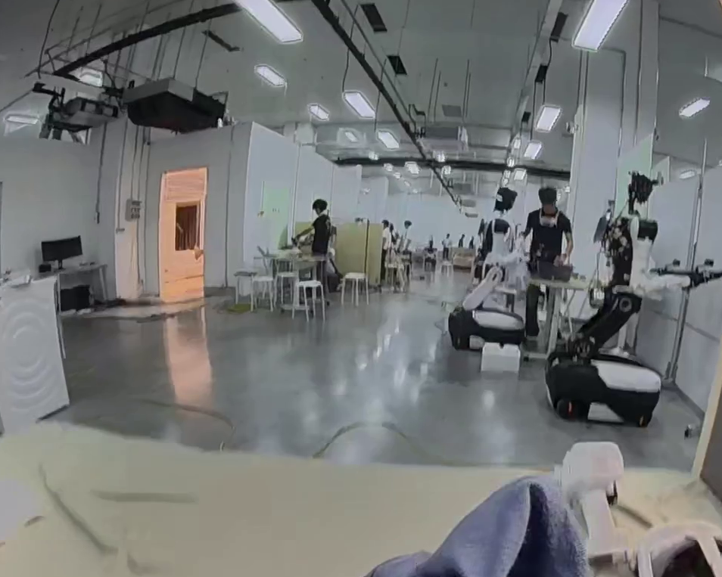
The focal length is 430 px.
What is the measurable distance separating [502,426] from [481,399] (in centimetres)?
44.5

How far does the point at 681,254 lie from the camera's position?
9.073 feet

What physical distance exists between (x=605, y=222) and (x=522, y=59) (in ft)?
17.400

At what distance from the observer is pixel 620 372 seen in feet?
6.892

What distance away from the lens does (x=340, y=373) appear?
3227mm

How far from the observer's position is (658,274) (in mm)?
2098

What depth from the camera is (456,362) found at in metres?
3.500

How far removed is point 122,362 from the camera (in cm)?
371.6

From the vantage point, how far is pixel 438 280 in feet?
21.711

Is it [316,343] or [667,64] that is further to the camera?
[667,64]

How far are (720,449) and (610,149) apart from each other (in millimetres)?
5635

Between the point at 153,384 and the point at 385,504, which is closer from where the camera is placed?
the point at 385,504

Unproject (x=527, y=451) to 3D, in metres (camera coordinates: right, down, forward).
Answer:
(0.781, 0.776, 1.834)

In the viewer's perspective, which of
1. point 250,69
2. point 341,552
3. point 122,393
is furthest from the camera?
point 250,69

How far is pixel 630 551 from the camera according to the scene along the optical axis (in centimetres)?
46.3

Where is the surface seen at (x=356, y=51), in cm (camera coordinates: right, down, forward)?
(-26.5, -323.5, 547.3)

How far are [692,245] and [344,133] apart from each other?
634.0 centimetres

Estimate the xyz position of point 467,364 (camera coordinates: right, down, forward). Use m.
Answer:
(0.875, 0.621, 3.446)

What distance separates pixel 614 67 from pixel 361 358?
526.4 centimetres

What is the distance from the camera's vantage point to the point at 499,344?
358.8 centimetres

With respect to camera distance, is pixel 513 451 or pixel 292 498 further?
pixel 513 451

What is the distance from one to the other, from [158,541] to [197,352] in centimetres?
354.3

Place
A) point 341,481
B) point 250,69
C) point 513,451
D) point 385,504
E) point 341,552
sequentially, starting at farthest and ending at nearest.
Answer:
point 250,69, point 513,451, point 341,481, point 385,504, point 341,552
